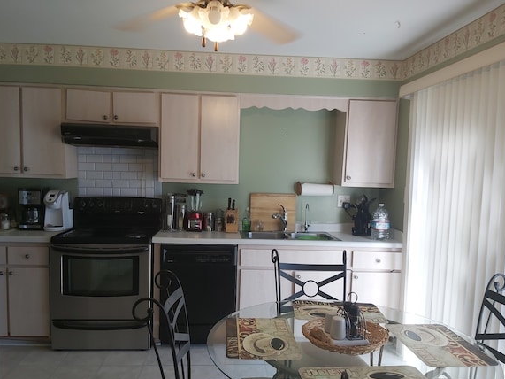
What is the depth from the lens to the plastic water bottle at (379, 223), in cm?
353.1
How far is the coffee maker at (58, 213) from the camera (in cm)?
347.3
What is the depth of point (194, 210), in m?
3.67
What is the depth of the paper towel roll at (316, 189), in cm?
376.2
